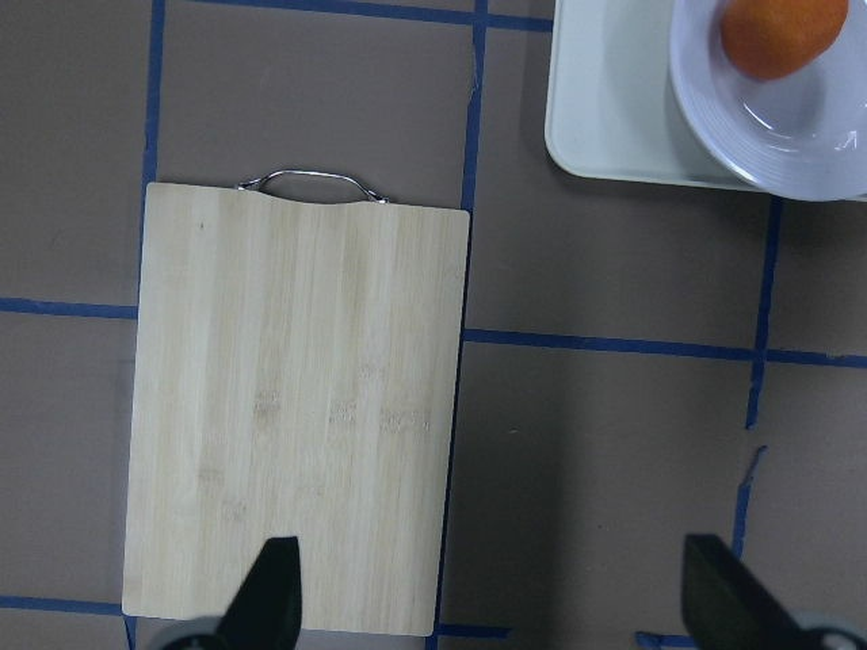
**How far ahead, along the approach direction, is the orange from the gripper fingers?
(A) 166.3 centimetres (B) 93.4 centimetres (C) 52.4 centimetres (D) 29.5 centimetres**
(D)

**Left or right of the gripper: the orange?
(A) right (B) left**
(A)

